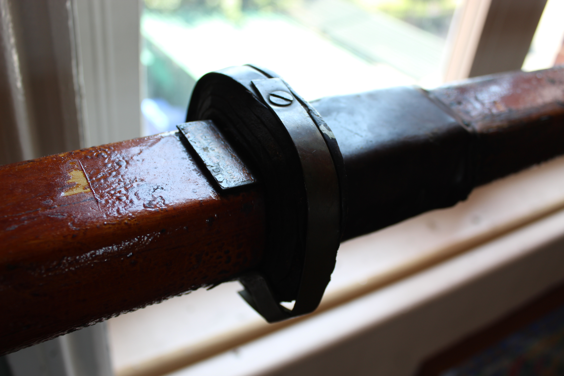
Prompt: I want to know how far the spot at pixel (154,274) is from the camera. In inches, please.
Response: approximately 7.5 in

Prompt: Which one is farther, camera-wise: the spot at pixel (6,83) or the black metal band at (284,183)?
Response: the spot at pixel (6,83)

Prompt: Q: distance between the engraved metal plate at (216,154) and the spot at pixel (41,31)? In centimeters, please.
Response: approximately 13.5 cm

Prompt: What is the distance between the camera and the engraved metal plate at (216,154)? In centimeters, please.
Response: approximately 20.8 cm

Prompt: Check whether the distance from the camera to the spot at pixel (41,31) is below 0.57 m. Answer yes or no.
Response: yes

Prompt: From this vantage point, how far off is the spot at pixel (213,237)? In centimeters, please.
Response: approximately 19.5 cm

